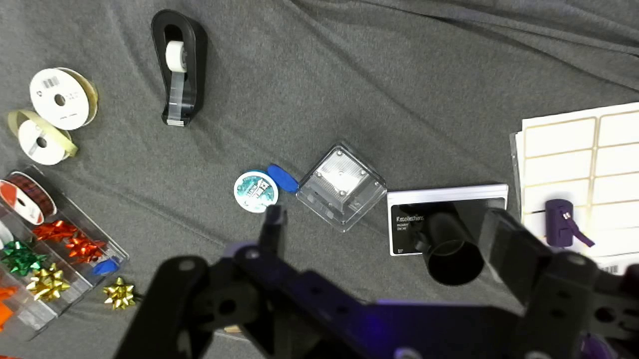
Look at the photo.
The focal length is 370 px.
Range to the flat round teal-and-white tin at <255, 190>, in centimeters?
About 63.4 centimeters.

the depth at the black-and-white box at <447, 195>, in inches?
24.8 inches, roughly.

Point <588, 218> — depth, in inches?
That's 25.0 inches.

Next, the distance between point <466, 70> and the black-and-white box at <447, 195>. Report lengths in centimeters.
Straight line: 20.7 centimeters.

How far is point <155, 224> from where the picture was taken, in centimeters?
Maybe 70.3 centimeters.

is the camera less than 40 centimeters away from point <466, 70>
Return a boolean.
false

